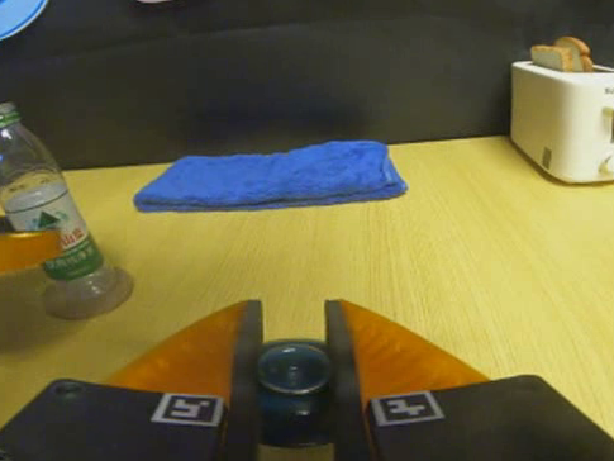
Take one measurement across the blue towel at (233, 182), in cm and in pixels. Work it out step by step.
Real span ≈ 33.9 cm
Edges: (138, 192), (393, 167)
Apparent span = √((393 - 138)² + (192 - 167)²) = 256 px
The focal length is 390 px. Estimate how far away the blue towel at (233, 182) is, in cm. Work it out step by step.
Distance = focal length · real span / apparent span = 390 · 33.9 / 256 = 51.6 cm
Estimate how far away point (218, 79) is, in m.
0.520
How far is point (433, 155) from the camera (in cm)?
53.8
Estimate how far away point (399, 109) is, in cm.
54.1
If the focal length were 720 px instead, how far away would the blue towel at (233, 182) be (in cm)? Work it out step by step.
Distance = focal length · real span / apparent span = 720 · 33.9 / 256 = 95.3 cm
